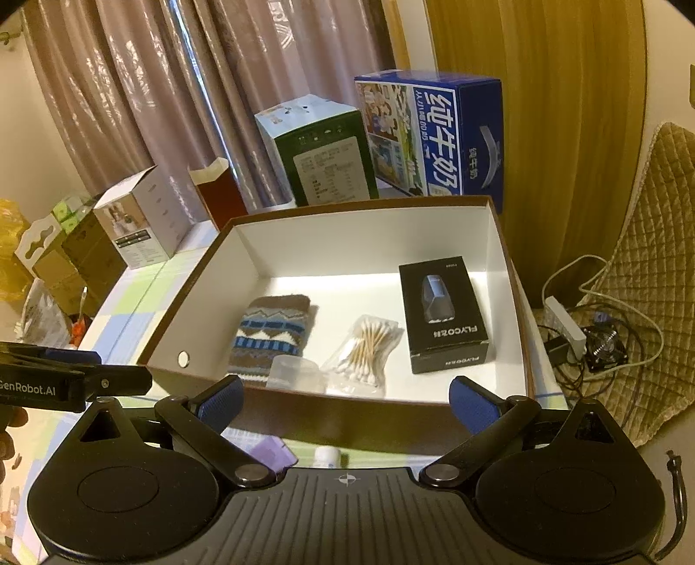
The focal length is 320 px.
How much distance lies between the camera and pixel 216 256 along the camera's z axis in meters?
0.395

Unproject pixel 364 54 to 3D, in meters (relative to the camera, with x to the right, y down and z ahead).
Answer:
(0.070, -0.981, 1.026)

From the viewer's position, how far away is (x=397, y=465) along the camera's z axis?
10.62 inches

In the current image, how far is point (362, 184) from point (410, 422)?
359mm

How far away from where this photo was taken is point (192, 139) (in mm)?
1260

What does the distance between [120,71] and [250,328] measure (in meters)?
1.556

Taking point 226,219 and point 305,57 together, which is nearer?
point 226,219

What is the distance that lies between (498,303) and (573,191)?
505 mm

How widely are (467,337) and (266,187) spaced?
139.0 cm

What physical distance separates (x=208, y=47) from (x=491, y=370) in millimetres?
1485

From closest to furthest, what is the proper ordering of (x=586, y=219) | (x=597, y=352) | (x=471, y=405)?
(x=471, y=405) → (x=597, y=352) → (x=586, y=219)

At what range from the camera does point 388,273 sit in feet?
1.436

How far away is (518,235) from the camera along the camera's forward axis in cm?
66.0

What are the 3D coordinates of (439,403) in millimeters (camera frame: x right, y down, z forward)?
(56, 63, 185)

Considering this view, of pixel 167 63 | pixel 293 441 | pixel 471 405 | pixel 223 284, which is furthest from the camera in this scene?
pixel 167 63

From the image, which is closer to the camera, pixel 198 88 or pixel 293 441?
pixel 293 441

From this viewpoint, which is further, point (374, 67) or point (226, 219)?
point (374, 67)

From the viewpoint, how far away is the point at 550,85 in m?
0.417

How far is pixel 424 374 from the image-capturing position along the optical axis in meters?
0.328

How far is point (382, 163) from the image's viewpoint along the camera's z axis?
60.2 centimetres

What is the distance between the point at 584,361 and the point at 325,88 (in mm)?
1314

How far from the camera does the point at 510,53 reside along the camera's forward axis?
39.0 cm

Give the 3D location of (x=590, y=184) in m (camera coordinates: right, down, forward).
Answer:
(0.553, -0.263, 0.551)
